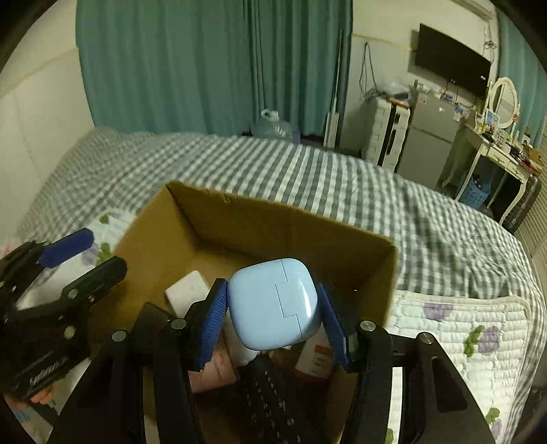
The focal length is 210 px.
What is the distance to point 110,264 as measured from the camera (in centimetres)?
10.8

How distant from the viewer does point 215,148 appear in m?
0.40

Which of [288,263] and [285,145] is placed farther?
[285,145]

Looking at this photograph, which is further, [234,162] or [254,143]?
[254,143]

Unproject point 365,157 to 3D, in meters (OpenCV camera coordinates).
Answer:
(0.719, -0.560, 1.474)

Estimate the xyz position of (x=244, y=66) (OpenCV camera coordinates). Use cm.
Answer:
(-27.0, -149.5, 149.9)

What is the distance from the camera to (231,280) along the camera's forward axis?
111 millimetres

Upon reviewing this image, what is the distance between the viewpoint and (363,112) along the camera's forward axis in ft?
5.11

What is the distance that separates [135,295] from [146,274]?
0.03 meters

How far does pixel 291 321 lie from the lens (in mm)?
99

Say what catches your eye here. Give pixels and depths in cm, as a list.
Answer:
- pink patterned case (213, 370): 14.1 cm
- black remote (273, 402): 11.5 cm
- white bottle (316, 355): 16.0 cm
- open cardboard box (211, 219): 21.1 cm

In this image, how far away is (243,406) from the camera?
118 mm

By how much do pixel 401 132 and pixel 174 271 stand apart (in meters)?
1.60

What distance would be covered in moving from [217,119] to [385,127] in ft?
4.16

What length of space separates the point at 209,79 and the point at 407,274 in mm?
1620

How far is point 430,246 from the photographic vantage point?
0.24 m

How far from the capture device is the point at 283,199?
0.962ft

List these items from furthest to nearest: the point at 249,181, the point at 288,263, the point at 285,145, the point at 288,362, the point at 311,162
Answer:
the point at 285,145
the point at 311,162
the point at 249,181
the point at 288,362
the point at 288,263
